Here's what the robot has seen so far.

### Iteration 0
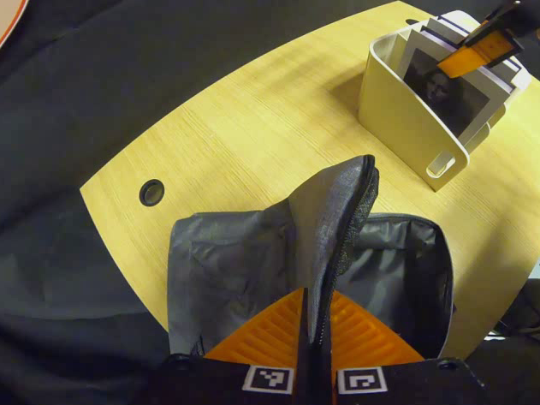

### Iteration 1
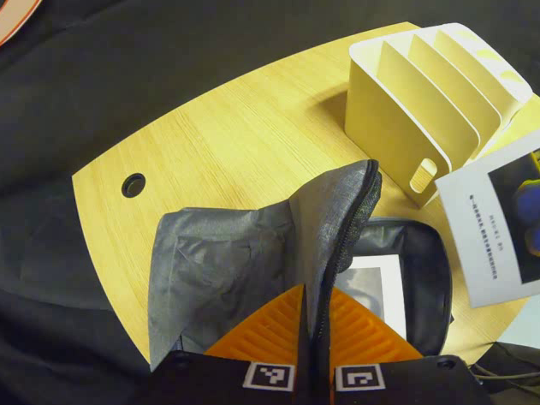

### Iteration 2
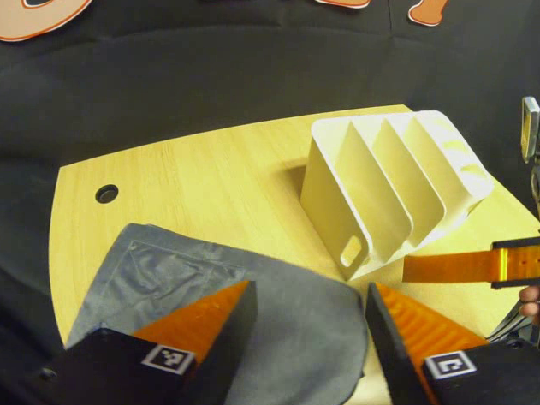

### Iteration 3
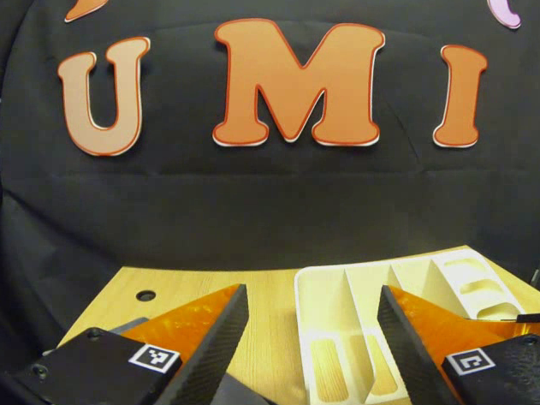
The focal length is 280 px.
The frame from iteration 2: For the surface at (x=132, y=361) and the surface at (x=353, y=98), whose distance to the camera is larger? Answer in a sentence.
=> That's the surface at (x=353, y=98).
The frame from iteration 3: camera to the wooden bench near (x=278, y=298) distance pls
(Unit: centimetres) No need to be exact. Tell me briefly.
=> Close to 63 cm.
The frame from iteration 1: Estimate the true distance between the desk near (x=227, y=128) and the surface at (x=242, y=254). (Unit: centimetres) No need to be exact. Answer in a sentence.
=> My estimate is 29 cm.
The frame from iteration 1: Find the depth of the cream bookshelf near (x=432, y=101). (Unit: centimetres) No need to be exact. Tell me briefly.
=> About 32 cm from the camera.
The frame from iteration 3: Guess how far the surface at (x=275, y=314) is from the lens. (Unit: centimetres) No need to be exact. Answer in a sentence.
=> The surface at (x=275, y=314) sits about 57 cm away.
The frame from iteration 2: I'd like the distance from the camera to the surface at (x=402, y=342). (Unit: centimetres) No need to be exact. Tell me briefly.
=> Looks like 8 cm.
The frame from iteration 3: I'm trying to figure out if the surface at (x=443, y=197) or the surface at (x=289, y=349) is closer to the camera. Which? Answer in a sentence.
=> The surface at (x=289, y=349) sits closer.
